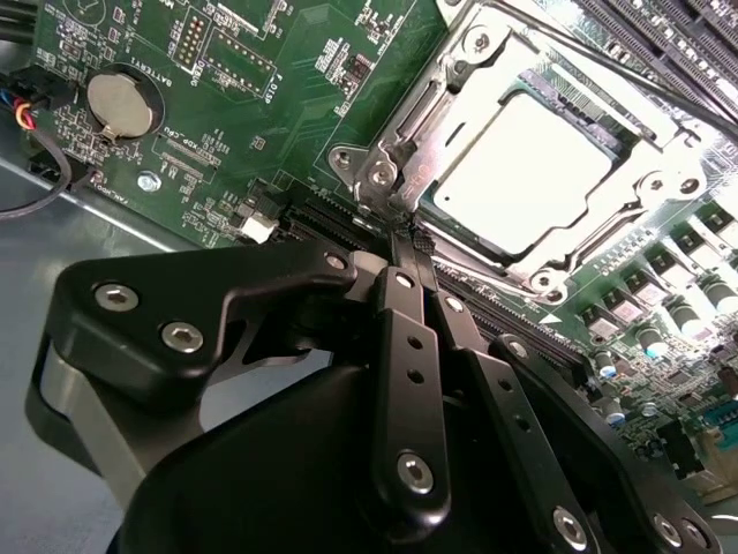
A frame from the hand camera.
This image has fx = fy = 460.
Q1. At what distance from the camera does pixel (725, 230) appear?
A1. 14.4 cm.

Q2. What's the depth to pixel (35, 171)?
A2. 15.1 cm.

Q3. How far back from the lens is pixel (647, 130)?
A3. 13.2 cm.

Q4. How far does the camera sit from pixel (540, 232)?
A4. 15.0 cm.

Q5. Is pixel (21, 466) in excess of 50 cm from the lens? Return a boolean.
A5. False

